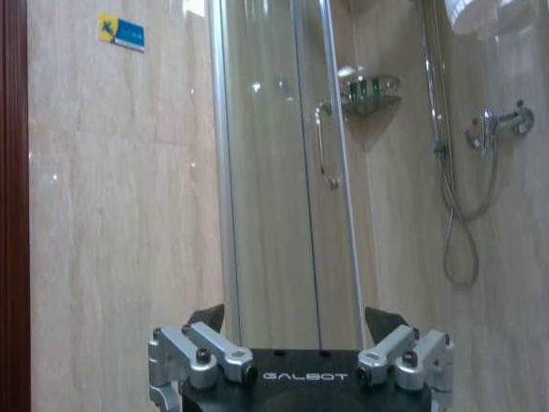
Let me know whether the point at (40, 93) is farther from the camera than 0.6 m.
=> Yes
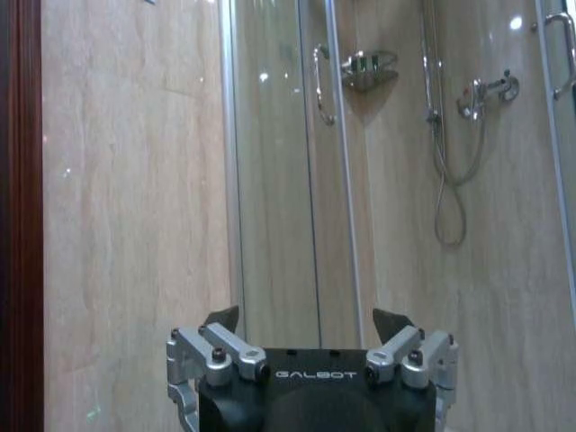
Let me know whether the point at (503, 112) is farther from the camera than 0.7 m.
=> Yes
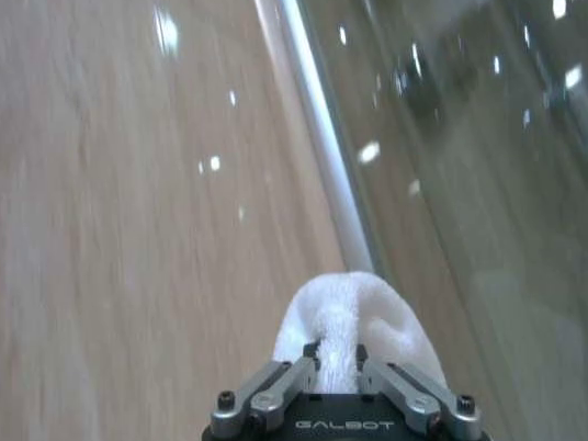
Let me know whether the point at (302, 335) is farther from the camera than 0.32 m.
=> No
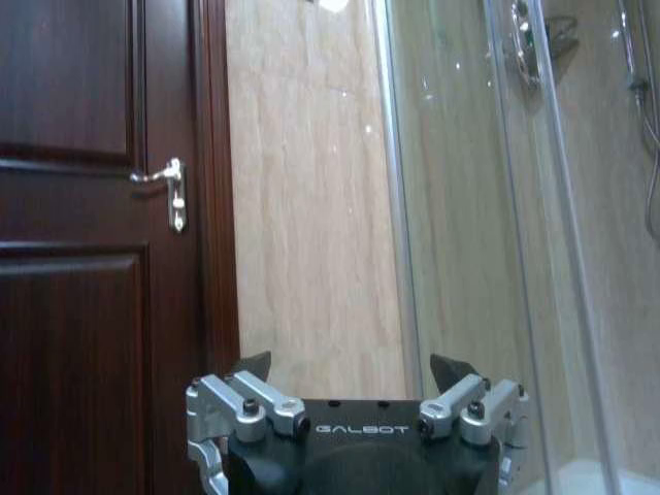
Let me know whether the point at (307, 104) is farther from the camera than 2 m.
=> No
